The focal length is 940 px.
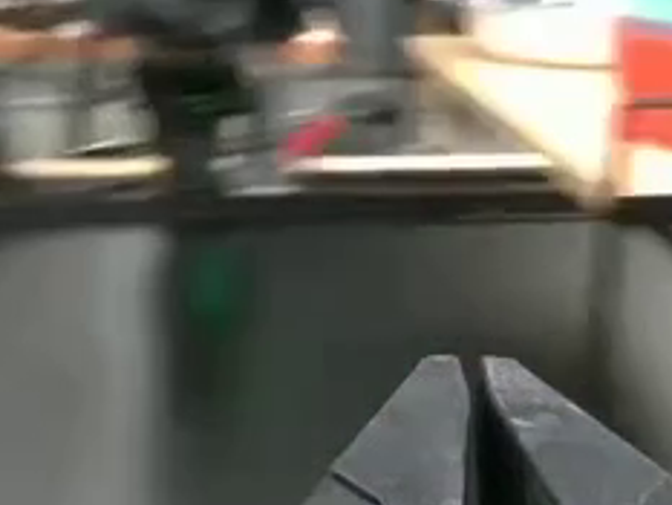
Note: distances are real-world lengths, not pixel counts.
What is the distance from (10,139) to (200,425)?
1.344 feet

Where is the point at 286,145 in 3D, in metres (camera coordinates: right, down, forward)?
(-0.039, -0.089, 0.791)

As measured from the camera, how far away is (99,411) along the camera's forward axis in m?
0.471

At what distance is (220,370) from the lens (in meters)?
0.513

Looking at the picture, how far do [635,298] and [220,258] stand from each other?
28.4cm

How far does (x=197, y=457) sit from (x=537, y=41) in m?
0.313

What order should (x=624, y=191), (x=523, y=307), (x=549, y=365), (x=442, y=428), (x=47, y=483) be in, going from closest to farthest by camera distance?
(x=442, y=428)
(x=624, y=191)
(x=47, y=483)
(x=549, y=365)
(x=523, y=307)

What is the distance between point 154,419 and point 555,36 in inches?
12.43

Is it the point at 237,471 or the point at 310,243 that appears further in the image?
the point at 310,243

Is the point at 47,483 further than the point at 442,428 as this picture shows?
Yes

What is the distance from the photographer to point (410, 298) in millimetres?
602

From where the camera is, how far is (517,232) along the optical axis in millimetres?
721

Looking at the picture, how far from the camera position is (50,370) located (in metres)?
0.510

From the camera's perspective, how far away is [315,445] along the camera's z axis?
1.453 feet

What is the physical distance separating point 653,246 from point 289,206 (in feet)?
0.954

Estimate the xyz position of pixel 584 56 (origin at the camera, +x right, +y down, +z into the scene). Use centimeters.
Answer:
(15.0, -11.8, 55.7)

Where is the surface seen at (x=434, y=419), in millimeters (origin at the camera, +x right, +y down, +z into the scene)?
(9, 15, 87)

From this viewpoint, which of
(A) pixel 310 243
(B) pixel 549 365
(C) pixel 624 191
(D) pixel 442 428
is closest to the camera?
(D) pixel 442 428

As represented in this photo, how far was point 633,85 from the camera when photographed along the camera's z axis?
40.5cm

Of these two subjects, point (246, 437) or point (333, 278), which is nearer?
point (246, 437)

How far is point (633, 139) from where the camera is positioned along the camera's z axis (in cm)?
38.7

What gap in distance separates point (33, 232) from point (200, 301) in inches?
7.47

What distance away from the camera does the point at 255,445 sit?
0.443 metres
